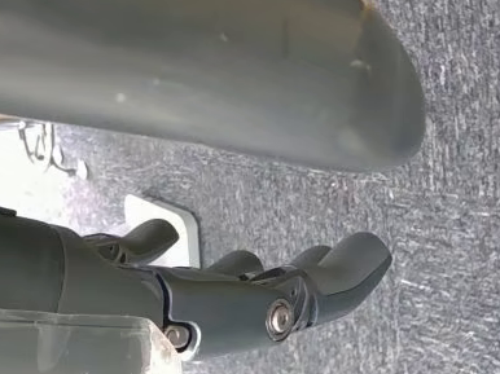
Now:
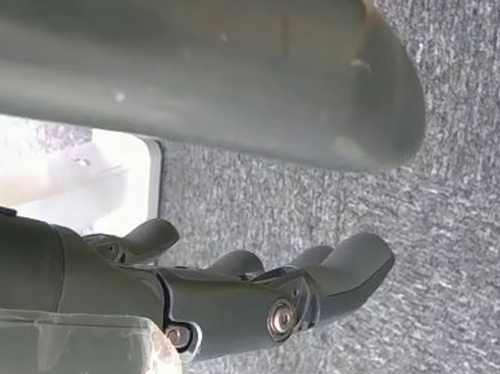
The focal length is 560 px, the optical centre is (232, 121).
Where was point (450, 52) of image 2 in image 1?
[474, 68]
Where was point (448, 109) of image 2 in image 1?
[484, 126]
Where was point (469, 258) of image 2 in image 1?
out of view
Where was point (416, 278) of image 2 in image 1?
[485, 311]
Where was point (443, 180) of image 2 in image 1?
[493, 200]
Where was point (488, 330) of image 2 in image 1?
out of view
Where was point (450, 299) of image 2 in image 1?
out of view
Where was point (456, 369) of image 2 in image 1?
out of view
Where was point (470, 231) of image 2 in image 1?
out of view
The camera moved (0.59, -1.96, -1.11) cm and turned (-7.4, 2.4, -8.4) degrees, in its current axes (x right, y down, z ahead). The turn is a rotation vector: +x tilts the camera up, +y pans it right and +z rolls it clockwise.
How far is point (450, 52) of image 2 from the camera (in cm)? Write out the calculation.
Same point in image 1: (474, 68)
Lens distortion: small
Corrected for the turn = (474, 68) rotated by (7.4, -2.4, 8.4) degrees = (461, 30)
Shift in y = 30 − 52 = -22 px
Pixels from centre = 30 − 121 = -91 px
Depth = (focal length × move down − pixels from centre × move ahead) / shift = (560 × (-1.96) − (-91) × (-1.11)) / (-22) = (-1097.6 − 101.01) / (-22) = -1198.61 / (-22) = 54.5 cm
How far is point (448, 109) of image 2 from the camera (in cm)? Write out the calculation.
Same point in image 1: (484, 126)
Lens distortion: small
Corrected for the turn = (484, 126) rotated by (7.4, -2.4, 8.4) degrees = (459, 89)
Shift in y = 89 − 109 = -20 px
Pixels from centre = 89 − 121 = -32 px
Depth = (focal length × move down − pixels from centre × move ahead) / shift = (560 × (-1.96) − (-32) × (-1.11)) / (-20) = (-1097.6 − 35.52) / (-20) = -1133.12 / (-20) = 56.7 cm
